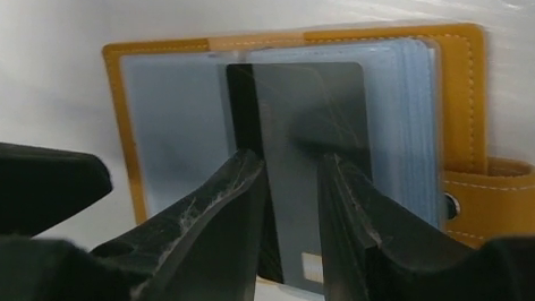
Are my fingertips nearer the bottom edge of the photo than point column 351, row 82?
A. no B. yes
B
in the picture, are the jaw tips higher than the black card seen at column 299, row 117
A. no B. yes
A
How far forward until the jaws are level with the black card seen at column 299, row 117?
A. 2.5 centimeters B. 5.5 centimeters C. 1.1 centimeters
A
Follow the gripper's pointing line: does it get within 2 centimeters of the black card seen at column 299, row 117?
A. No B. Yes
B
